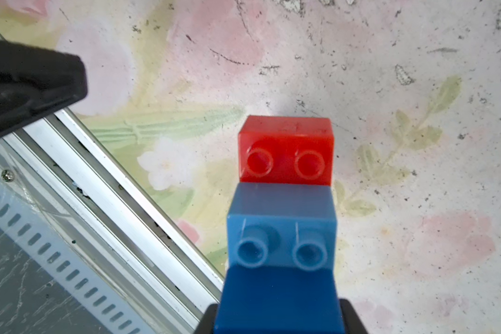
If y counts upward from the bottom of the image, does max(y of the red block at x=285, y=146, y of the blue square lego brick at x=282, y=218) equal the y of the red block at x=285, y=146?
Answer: Yes.
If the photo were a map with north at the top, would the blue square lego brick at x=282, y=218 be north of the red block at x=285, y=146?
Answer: No.
